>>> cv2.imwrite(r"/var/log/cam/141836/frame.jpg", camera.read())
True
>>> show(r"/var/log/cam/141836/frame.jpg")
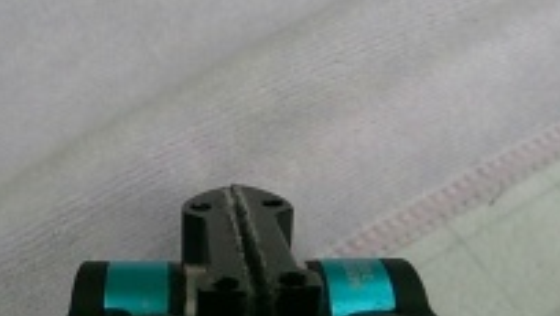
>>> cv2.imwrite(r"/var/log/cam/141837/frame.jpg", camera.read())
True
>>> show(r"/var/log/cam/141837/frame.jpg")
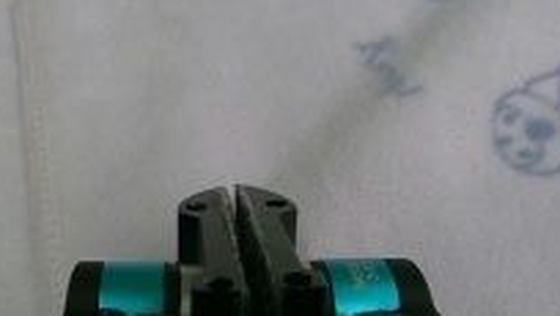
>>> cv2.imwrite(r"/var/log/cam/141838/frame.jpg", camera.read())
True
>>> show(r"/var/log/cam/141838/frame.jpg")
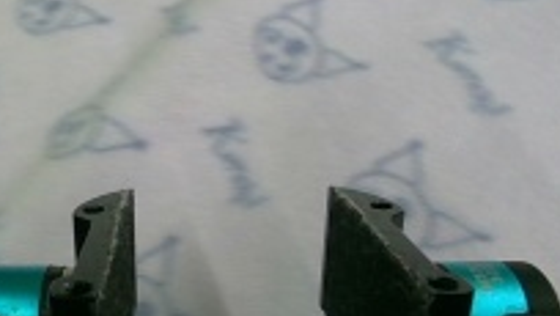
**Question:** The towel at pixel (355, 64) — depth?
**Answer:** 16.6 centimetres

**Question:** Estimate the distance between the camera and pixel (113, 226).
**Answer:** 8.7 centimetres

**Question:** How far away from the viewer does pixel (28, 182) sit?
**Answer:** 14.6 centimetres

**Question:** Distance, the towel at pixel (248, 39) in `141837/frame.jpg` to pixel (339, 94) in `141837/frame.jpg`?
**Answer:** 3.3 centimetres

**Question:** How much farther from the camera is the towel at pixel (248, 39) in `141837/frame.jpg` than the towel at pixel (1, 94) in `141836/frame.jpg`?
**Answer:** 6.2 centimetres

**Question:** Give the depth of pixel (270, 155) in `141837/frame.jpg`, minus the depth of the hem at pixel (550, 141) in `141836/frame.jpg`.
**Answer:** 4.0 centimetres

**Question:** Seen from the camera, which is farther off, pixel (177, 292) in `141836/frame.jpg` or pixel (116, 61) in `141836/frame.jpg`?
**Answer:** Pixel (116, 61) in `141836/frame.jpg`

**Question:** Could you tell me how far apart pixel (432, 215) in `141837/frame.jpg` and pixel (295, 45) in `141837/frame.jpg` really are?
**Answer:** 6.5 centimetres

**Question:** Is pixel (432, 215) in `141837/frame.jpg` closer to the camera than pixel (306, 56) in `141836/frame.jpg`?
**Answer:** No

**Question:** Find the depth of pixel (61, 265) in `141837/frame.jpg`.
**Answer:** 15.3 centimetres

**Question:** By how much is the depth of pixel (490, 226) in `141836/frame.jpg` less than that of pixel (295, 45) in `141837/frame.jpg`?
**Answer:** 6.7 centimetres

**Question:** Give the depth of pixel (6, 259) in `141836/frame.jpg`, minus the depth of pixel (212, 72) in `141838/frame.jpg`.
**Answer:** -5.6 centimetres

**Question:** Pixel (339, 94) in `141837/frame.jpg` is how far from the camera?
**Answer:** 18.5 centimetres

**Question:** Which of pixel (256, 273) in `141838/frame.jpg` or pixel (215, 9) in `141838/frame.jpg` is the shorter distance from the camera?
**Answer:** Pixel (256, 273) in `141838/frame.jpg`

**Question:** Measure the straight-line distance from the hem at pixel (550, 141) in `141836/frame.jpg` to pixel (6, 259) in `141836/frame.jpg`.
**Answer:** 11.4 centimetres

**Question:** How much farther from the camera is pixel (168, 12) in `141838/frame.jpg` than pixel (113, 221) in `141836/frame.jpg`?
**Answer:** 6.2 centimetres

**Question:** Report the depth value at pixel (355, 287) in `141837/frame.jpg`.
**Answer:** 8.8 centimetres

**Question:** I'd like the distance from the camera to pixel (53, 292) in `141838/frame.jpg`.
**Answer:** 6.9 centimetres

